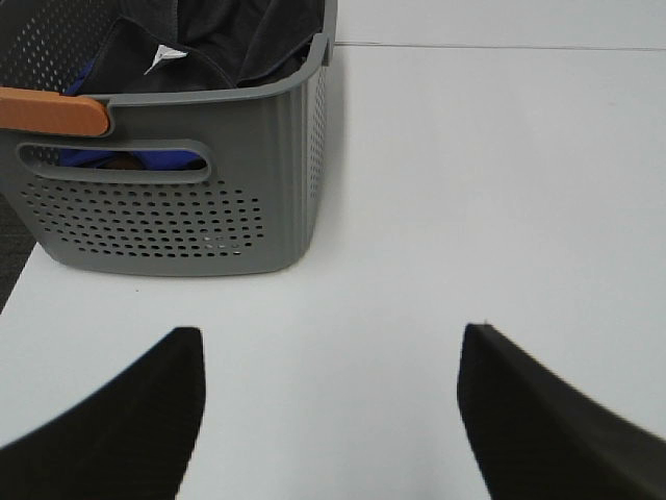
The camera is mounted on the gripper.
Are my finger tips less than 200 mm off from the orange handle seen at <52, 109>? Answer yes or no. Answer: No
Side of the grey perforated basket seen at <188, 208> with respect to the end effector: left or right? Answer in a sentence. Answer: To line up with the grey perforated basket seen at <188, 208>, the gripper must shift left.
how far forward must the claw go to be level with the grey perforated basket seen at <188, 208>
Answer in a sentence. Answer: For the fingertips to be even with the grey perforated basket seen at <188, 208>, the arm must advance 248 mm.
